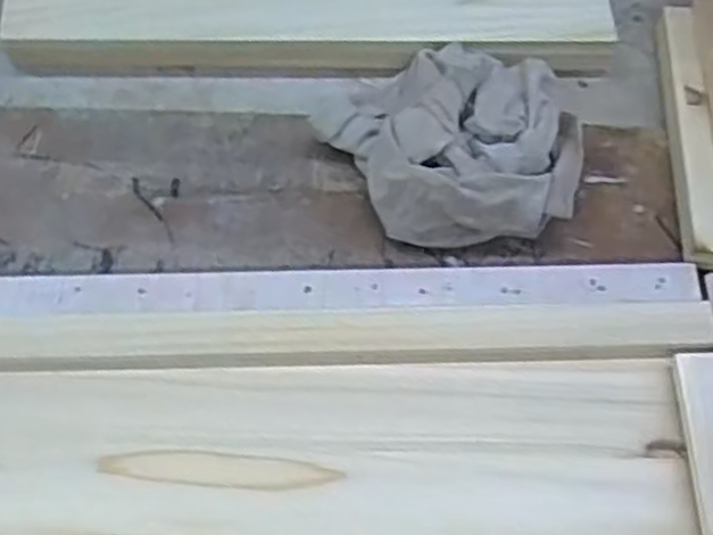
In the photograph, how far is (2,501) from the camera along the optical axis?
42.2 centimetres

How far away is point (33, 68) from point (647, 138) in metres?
0.43

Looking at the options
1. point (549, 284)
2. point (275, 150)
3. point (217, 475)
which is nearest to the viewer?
point (217, 475)

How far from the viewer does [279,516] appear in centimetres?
43.1

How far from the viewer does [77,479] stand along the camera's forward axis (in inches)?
16.84

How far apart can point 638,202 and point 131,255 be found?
32.9cm

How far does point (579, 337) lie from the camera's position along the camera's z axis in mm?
477

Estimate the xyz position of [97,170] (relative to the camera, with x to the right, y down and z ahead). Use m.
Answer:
(-0.173, -0.065, 0.534)

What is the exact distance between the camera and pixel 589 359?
1.547ft

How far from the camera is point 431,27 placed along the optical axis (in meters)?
0.59

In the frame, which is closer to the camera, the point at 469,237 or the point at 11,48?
the point at 469,237

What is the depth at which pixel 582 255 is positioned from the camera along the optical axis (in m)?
0.52

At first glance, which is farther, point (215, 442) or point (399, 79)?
point (399, 79)

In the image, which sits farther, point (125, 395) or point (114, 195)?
point (114, 195)

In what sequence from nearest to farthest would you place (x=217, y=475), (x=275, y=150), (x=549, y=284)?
(x=217, y=475) < (x=549, y=284) < (x=275, y=150)

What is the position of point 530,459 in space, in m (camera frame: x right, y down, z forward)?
(0.094, 0.103, 0.439)

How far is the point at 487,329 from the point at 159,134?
0.25 meters

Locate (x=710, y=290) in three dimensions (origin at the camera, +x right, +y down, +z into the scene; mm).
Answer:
(211, 14, 492)

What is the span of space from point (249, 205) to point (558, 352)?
0.21 meters

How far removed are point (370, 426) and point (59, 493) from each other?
0.558 ft

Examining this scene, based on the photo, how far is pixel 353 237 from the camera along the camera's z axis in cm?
51.8

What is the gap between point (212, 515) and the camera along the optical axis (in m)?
0.43

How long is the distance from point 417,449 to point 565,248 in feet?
0.55
